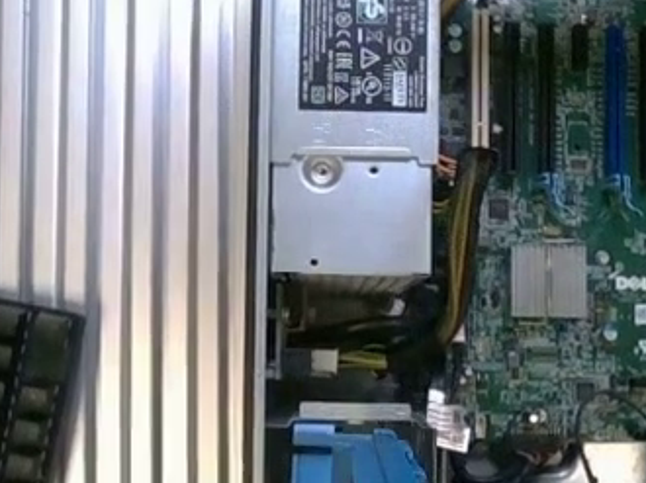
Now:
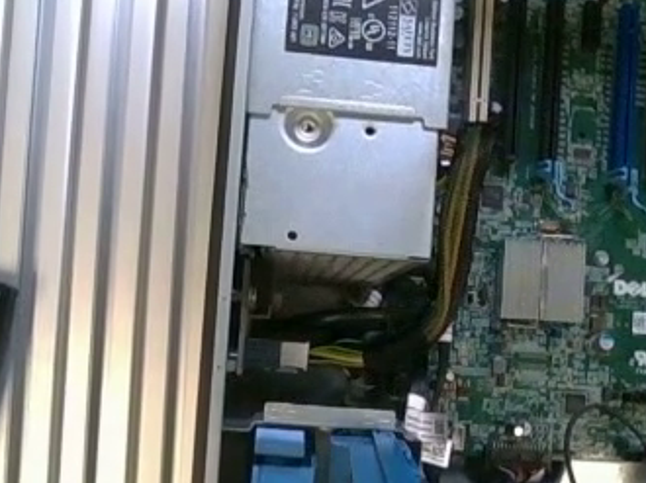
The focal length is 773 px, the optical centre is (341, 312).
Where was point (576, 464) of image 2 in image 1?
[588, 445]
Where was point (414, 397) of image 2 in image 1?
[434, 393]
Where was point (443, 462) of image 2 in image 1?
[463, 448]
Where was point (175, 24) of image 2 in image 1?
[208, 74]
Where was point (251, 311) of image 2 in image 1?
[286, 326]
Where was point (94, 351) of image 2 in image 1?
[155, 366]
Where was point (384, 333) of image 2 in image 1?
[407, 337]
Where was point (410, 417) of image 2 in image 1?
[431, 410]
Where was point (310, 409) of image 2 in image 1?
[339, 407]
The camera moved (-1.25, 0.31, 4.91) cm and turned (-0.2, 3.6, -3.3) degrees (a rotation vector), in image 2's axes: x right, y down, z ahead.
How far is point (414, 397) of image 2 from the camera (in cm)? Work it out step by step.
Same point in image 1: (434, 393)
Lens distortion: small
With the camera's turn undone = (434, 393) rotated by (0.2, -3.6, 3.3) degrees = (380, 394)
Disparity in x = 380 − 414 = -34 px
Pixels from centre = 380 − 341 = 39 px
Depth = (focal length × move right − pixels from centre × move ahead) / disparity = (773 × (-1.25) − 39 × 4.91) / (-34) = (-966.25 − 191.49) / (-34) = -1157.74 / (-34) = 34.1 cm
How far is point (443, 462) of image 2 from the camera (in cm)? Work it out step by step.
Same point in image 1: (463, 448)
Lens distortion: small
With the camera's turn undone = (463, 448) rotated by (0.2, -3.6, 3.3) degrees = (406, 450)
Disparity in x = 406 − 443 = -37 px
Pixels from centre = 406 − 341 = 65 px
Depth = (focal length × move right − pixels from centre × move ahead) / disparity = (773 × (-1.25) − 65 × 4.91) / (-37) = (-966.25 − 319.15) / (-37) = -1285.4 / (-37) = 34.7 cm
